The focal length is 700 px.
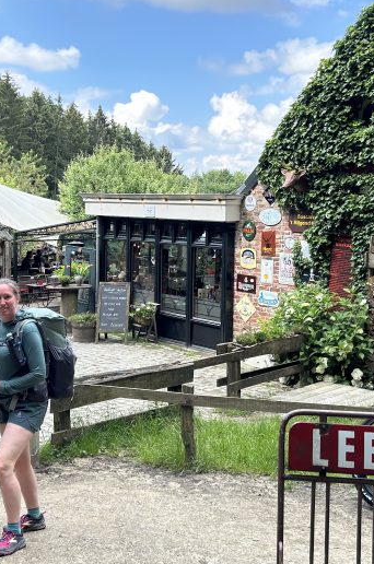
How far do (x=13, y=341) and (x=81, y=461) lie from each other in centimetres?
248

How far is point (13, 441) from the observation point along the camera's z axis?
177 inches

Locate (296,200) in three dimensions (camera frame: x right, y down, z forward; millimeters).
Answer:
(2038, -1512, 12971)

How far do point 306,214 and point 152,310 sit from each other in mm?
4265

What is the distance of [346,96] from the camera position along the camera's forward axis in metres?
12.0

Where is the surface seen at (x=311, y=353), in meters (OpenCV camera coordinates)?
(1.86, 1.07, 10.59)

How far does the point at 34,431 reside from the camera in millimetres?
4691

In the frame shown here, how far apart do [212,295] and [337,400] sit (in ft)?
20.5

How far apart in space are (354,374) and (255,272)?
4063 mm

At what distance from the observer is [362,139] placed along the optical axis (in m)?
11.7

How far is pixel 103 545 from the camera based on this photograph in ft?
15.4

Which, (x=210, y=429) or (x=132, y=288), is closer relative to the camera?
(x=210, y=429)

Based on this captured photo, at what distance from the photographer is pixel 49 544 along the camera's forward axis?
470 cm

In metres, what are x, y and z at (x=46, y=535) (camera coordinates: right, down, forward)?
(-0.97, 1.74, 4.87)

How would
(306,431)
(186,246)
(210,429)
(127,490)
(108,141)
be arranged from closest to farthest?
(306,431)
(127,490)
(210,429)
(186,246)
(108,141)

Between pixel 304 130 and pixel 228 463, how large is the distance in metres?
7.75

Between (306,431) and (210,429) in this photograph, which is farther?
(210,429)

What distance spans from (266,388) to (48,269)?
57.7 feet

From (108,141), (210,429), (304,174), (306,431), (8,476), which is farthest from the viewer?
(108,141)

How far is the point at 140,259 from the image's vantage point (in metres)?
16.4

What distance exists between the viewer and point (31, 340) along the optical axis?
4.55 meters

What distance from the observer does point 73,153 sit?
218ft

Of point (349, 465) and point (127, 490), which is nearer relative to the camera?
point (349, 465)
